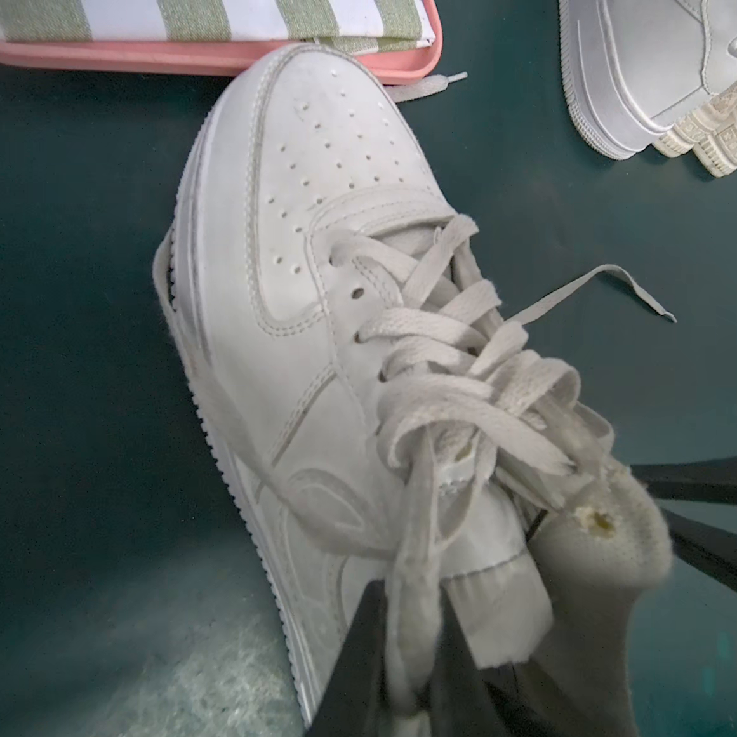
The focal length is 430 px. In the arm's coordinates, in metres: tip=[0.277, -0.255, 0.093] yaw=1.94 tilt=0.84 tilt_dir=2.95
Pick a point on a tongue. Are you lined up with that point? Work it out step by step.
Tongue: pixel (489, 581)
Spot straight below the gripper: (301, 554)
Offset right in the picture ≈ 0.010 m
Offset up in the picture ≈ 0.008 m, after correcting for the viewing angle (in raw pixels, the point is below the landing spot)
Picture right, in the arm's axes = (cos(yaw), sin(yaw)) = (cos(1.94), sin(1.94)) = (-0.361, 0.933)
Picture up, in the arm's axes = (-sin(yaw), cos(yaw)) = (-0.933, -0.361)
Move = offset right * picture right + offset up * picture up = 0.010 * (-0.361, 0.933) + 0.008 * (-0.933, -0.361) = (-0.011, 0.006) m
Target = tip + move = (0.277, -0.255) + (-0.011, 0.006) = (0.266, -0.249) m
Length of the move = sqrt((-0.011)^2 + 0.006^2) = 0.013 m
Lined up (within 0.02 m)? 0.013 < 0.02, so yes
